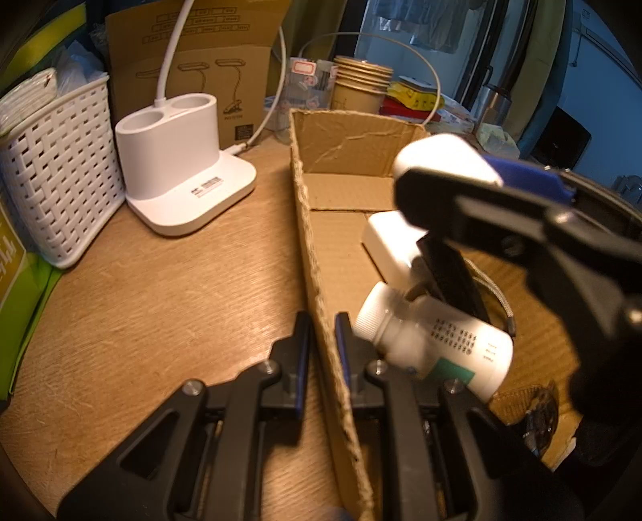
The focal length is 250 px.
Which sits further from the lens, the spot at pixel (253,201) or the spot at pixel (258,319)?

the spot at pixel (253,201)

Which sits further from the lens, the spot at pixel (419,380) or the spot at pixel (153,154)?

the spot at pixel (153,154)

Which sits further from the lens, the spot at pixel (332,357) or the spot at pixel (332,142)?

the spot at pixel (332,142)

How far from the camera would you say the spot at pixel (202,360) is?

109 mm

So how far is the spot at pixel (332,357) from the spot at pixel (253,201)?

151 mm

